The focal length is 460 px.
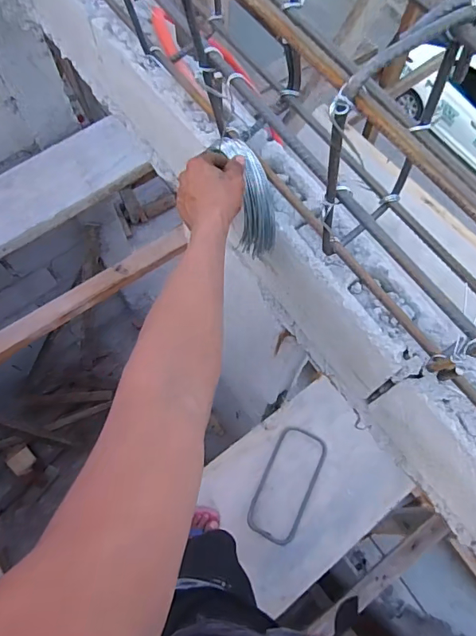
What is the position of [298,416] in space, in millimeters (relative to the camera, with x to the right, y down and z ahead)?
(182, 297, 1389)

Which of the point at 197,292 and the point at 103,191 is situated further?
the point at 103,191

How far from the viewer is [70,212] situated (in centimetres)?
167.8

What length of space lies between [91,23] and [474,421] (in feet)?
2.948

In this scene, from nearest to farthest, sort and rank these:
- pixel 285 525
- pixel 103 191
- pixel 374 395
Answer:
pixel 374 395 → pixel 285 525 → pixel 103 191

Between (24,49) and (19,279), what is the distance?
1373mm

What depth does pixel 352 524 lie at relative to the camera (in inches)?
49.47

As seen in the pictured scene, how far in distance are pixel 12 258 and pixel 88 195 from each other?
93.5cm

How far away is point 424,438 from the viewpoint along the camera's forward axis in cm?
62.6

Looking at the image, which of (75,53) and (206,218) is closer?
(206,218)

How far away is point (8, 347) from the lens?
148.4 cm

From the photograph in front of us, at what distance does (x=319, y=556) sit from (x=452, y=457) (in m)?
0.794

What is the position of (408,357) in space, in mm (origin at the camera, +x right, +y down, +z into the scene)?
(216, 50, 582)

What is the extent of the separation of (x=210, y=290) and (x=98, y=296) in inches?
46.68

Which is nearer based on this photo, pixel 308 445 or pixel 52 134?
pixel 308 445

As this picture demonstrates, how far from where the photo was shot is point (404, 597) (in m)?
1.873

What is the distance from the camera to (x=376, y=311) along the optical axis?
2.015 feet

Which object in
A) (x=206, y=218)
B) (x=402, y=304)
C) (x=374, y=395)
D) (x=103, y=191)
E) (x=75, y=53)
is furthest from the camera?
(x=103, y=191)

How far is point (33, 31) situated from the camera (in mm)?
1456

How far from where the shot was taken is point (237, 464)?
1339 millimetres

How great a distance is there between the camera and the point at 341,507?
1267 mm

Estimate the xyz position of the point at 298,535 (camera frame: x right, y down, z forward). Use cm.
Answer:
(16.5, 59.1, 124.9)

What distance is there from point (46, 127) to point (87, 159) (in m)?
0.215
